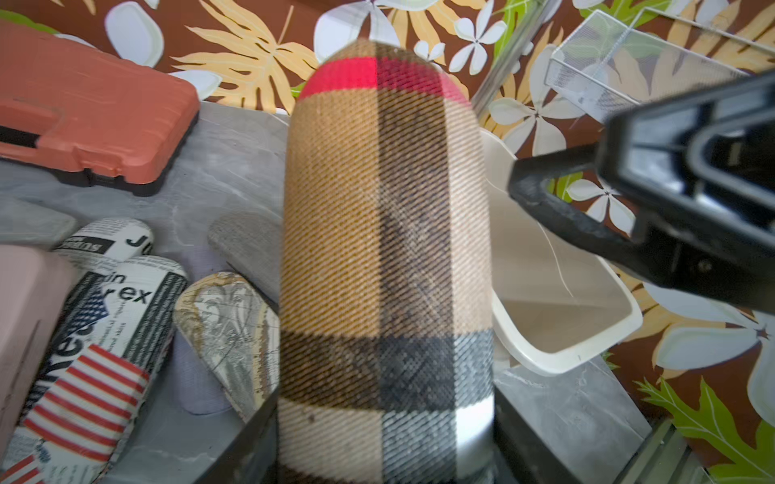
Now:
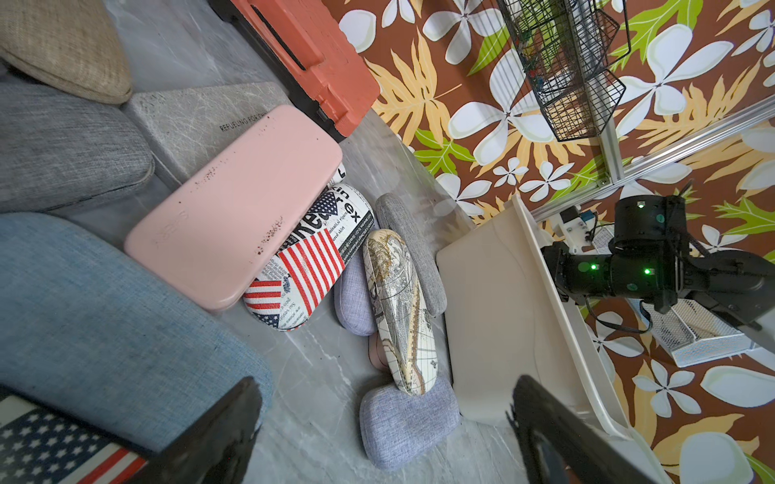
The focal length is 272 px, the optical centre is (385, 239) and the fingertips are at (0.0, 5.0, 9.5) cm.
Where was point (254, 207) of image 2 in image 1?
out of view
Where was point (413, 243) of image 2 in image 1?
[260, 263]
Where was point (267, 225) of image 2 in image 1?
out of view
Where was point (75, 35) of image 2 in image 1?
out of view
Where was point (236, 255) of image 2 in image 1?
out of view
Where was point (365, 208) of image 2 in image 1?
[159, 274]
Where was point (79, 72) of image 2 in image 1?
out of view
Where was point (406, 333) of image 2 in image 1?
[250, 398]
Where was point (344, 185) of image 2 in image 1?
[124, 263]
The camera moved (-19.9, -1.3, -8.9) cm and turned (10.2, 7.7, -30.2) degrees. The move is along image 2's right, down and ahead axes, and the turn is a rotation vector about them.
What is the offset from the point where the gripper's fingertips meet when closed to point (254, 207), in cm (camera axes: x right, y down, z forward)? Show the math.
Match in image 1: out of view, so can't triangulate
Estimated depth: about 19.2 cm
Right of the camera: about -9.3 cm
Down from the camera: about -2.1 cm
Offset = (right, down, depth) - fingertips = (-9.3, -2.1, 19.2) - (0.0, 5.0, 9.5) = (-9.3, -7.1, 9.7) cm
If I closed now, would that point be between the fingertips? no
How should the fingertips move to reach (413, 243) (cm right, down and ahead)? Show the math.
Match in image 1: (260, 263)
Lens distortion: small
Without the rotation = (260, 263) rotated by (-10.2, -7.7, 30.2) degrees = (205, 231)
Parallax in x = 205 - 413 = -208 px
Pixels from centre = 205 - 385 = -180 px
Depth = (focal length * move right - pixels from centre * move ahead) / parallax = (272 * (-19.9) - (-180) * (-8.9)) / (-208) = (-5412.8 - 1602) / (-208) = -7014.8 / (-208) = 33.7 cm
Right of the camera = (x - centre x) * depth / focal length = (413 - 385) * 33.7 / 272 = 3.5 cm
Down from the camera = (y - centre y) * depth / focal length = (243 - 239) * 33.7 / 272 = 0.5 cm
Offset = (right, down, depth) - fingertips = (3.5, 0.5, 33.7) - (0.0, 5.0, 9.5) = (3.5, -4.5, 24.2) cm
If I closed now, would that point be between the fingertips? no
